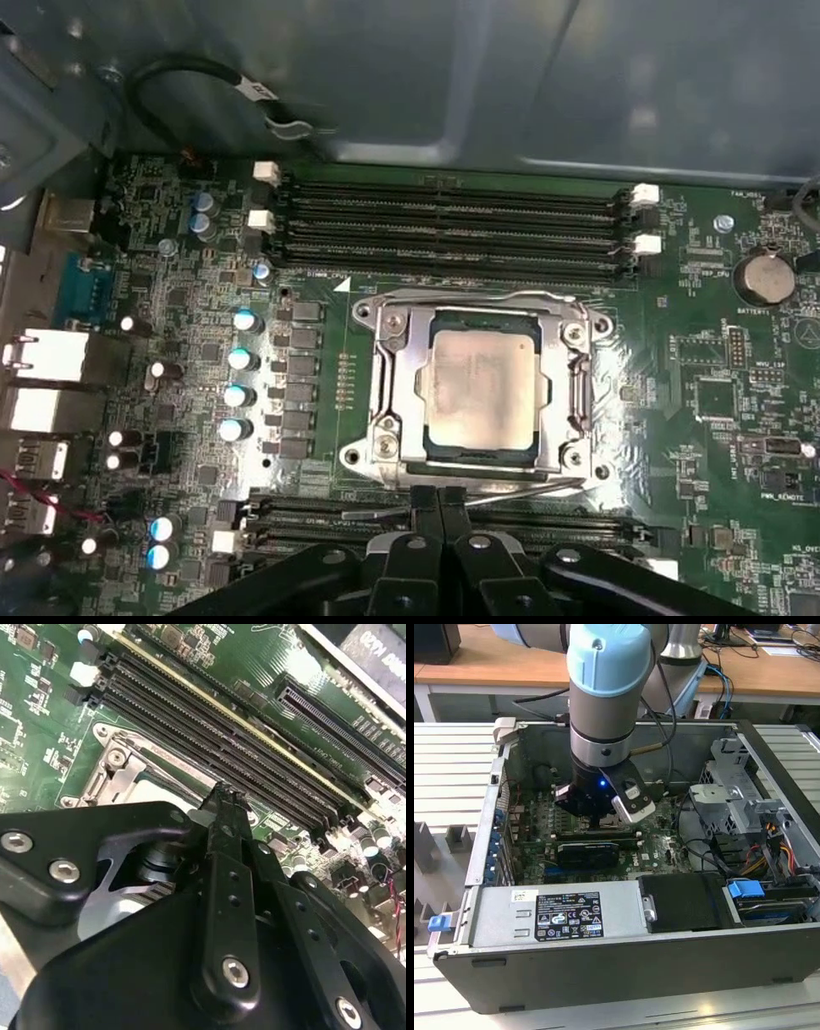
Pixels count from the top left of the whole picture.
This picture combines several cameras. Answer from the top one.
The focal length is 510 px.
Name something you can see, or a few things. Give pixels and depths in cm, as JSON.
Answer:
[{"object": "thin silvery locking lever", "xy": [523, 493], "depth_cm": 18.7}, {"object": "green motherboard", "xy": [717, 372], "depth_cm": 19.8}, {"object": "cpu cover", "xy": [577, 387], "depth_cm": 19.0}]

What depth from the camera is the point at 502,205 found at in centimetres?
20.7

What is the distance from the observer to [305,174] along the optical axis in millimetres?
211

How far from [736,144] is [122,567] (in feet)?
0.896

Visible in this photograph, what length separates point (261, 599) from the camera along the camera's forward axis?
0.300 feet

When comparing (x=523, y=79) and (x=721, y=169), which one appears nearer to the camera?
(x=523, y=79)

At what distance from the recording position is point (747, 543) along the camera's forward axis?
0.611ft

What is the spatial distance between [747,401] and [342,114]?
0.625ft

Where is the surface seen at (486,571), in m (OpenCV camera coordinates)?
(0.016, 0.052, 0.102)

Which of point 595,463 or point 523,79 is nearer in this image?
point 523,79

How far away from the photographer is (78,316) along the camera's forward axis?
19.3 cm

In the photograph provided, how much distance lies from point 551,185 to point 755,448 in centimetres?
12.9

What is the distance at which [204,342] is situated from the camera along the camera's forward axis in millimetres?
199

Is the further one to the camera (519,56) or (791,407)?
(791,407)

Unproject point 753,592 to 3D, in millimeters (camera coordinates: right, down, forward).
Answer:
(126, 101, 183)

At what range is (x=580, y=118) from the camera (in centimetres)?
17.7

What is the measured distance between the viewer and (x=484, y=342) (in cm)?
19.1
